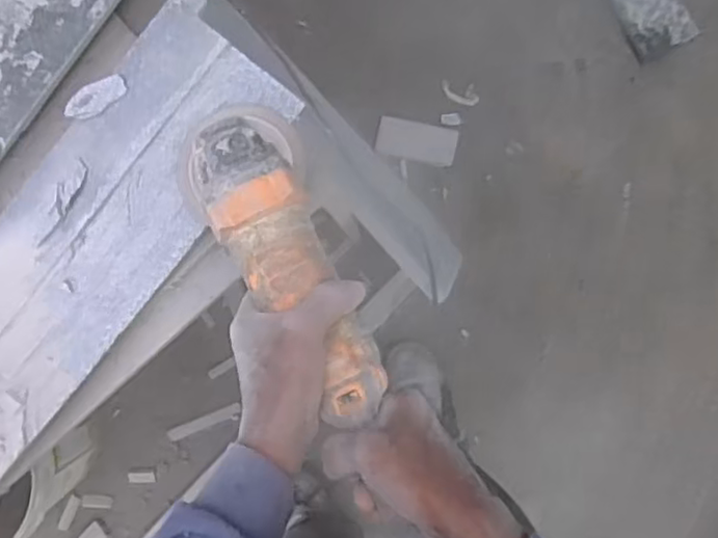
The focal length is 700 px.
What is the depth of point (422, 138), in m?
1.32
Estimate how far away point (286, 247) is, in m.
0.48
